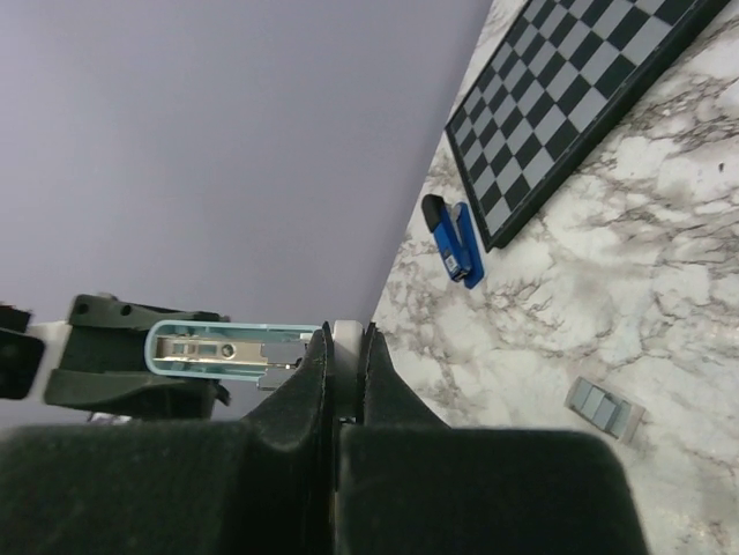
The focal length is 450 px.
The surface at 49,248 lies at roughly 70 cm from the camera.
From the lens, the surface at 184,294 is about 77 cm away.
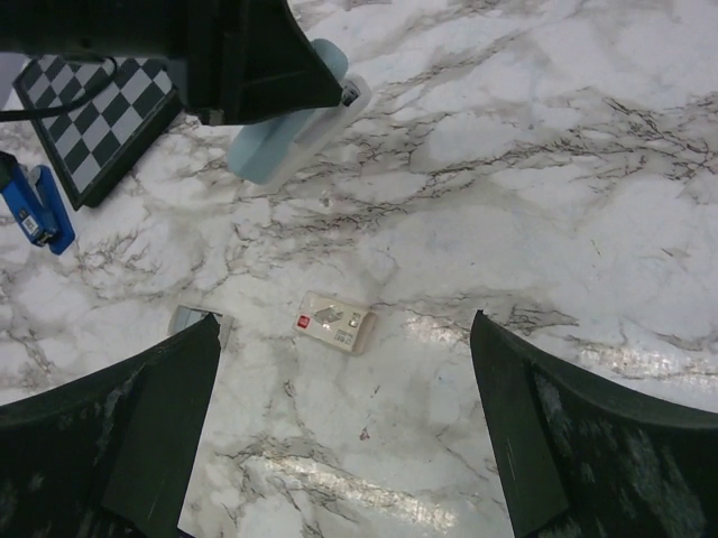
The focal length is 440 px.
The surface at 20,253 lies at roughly 53 cm from the camera.
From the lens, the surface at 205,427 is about 35 cm away.
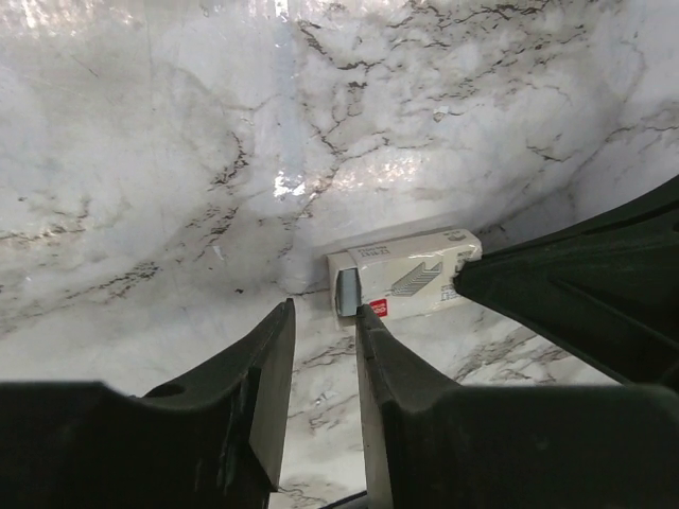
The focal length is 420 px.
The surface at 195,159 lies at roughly 14 cm from the camera.
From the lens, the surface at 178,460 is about 5 cm away.
